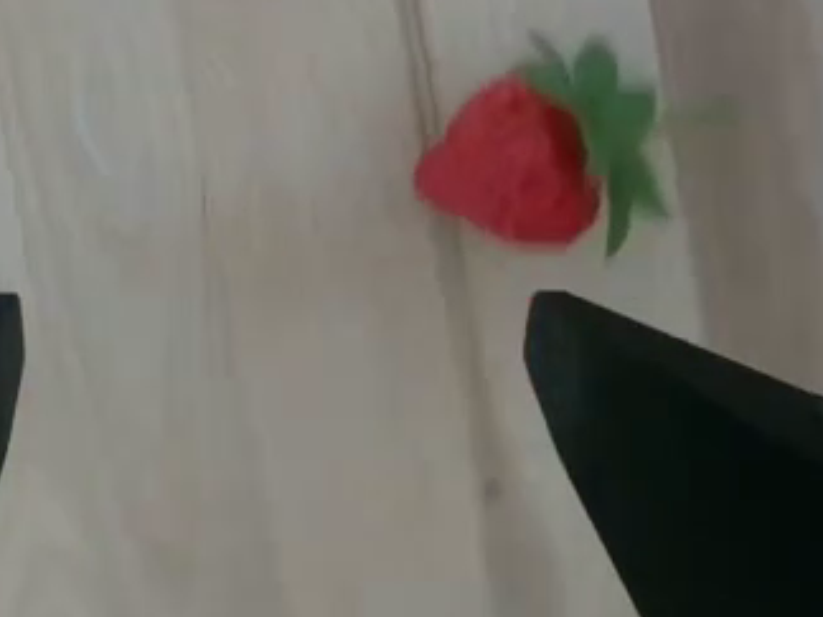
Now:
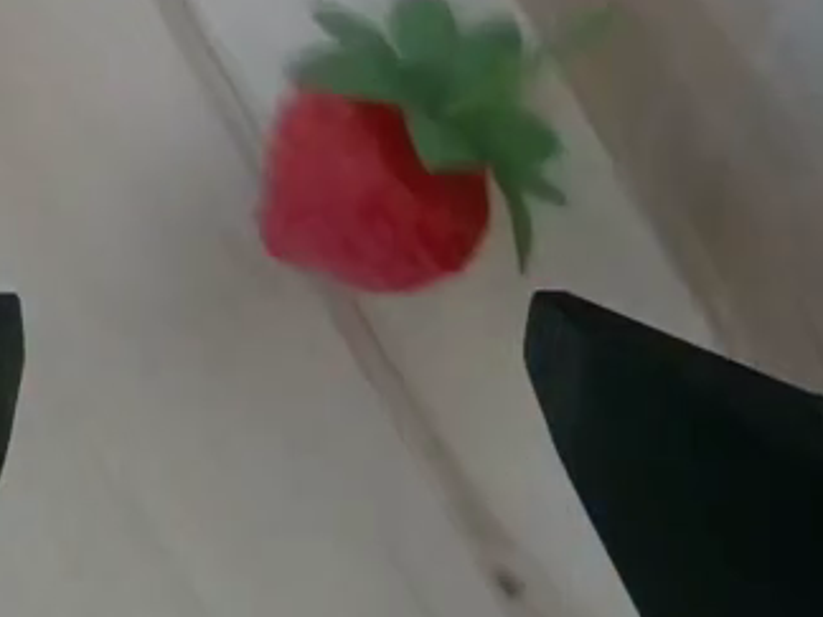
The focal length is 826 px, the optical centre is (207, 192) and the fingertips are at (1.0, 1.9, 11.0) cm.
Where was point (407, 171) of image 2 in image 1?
[565, 160]
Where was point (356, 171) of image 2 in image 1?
[529, 150]
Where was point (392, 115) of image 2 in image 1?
[566, 117]
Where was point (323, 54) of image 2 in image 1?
[532, 60]
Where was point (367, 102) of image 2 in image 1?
[554, 111]
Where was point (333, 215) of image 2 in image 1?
[501, 178]
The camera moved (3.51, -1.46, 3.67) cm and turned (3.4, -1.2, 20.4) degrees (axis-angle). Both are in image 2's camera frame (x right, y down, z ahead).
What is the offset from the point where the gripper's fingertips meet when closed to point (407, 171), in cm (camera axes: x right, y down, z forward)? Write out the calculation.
Match in image 1: (565, 160)
Lens distortion: small
Corrected for the turn = (565, 160) rotated by (-3.4, 1.2, -20.4) degrees = (558, 82)
Parallax in x = 558 - 407 = 151 px
Pixels from centre = 558 - 207 = 351 px
Depth = (focal length * move right - pixels from centre * move ahead) / parallax = (826 * 3.51 - 351 * 3.67) / 151 = (2899.26 - 1288.17) / 151 = 1611.09 / 151 = 10.7 cm
Right of the camera = (x - centre x) * depth / focal length = (407 - 207) * 10.7 / 826 = 2.6 cm
Down from the camera = (y - centre y) * depth / focal length = (171 - 192) * 10.7 / 826 = -0.3 cm
Offset = (right, down, depth) - fingertips = (2.6, -0.3, 10.7) - (1.0, 1.9, 11.0) = (1.6, -2.2, -0.3) cm
Would closing now pinch that exact spot? no
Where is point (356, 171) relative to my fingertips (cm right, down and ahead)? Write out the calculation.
Match in image 1: (529, 150)
Lens distortion: small
Corrected for the turn = (529, 150) rotated by (-3.4, 1.2, -20.4) degrees = (521, 85)
Parallax in x = 521 - 356 = 165 px
Pixels from centre = 521 - 207 = 314 px
Depth = (focal length * move right - pixels from centre * move ahead) / parallax = (826 * 3.51 - 314 * 3.67) / 165 = (2899.26 - 1152.38) / 165 = 1746.88 / 165 = 10.6 cm
Right of the camera = (x - centre x) * depth / focal length = (356 - 207) * 10.6 / 826 = 1.9 cm
Down from the camera = (y - centre y) * depth / focal length = (171 - 192) * 10.6 / 826 = -0.3 cm
Offset = (right, down, depth) - fingertips = (1.9, -0.3, 10.6) - (1.0, 1.9, 11.0) = (0.9, -2.2, -0.4) cm
Would closing now pinch that exact spot? no
